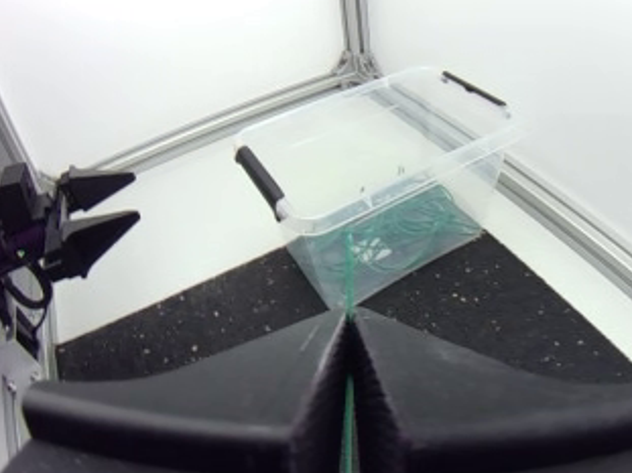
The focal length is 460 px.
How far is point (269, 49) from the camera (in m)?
0.866
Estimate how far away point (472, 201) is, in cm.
53.5
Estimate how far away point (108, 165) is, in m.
0.788
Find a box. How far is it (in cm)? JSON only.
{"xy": [370, 167], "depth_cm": 63.2}
